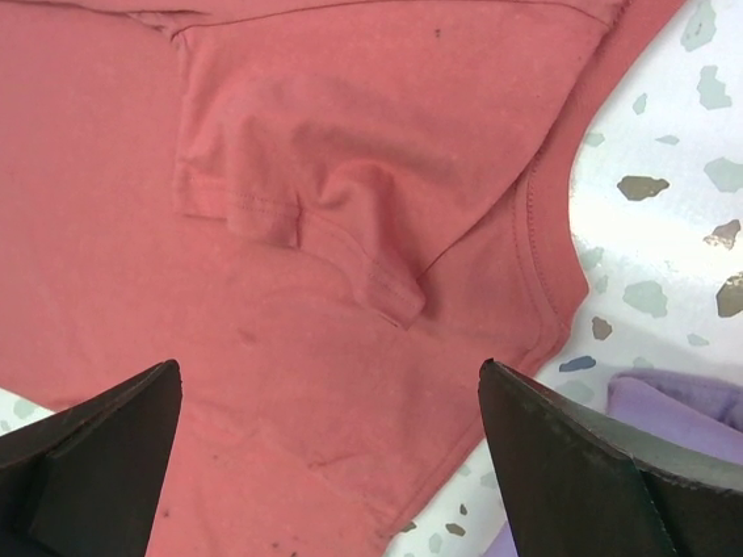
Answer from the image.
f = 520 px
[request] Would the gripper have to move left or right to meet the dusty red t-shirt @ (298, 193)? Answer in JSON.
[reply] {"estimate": "left"}
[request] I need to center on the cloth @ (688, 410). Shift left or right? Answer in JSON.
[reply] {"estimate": "right"}
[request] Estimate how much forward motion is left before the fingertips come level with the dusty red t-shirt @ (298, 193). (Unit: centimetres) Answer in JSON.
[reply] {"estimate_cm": 14.8}
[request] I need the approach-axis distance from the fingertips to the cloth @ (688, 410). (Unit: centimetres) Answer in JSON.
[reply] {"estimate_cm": 1.2}
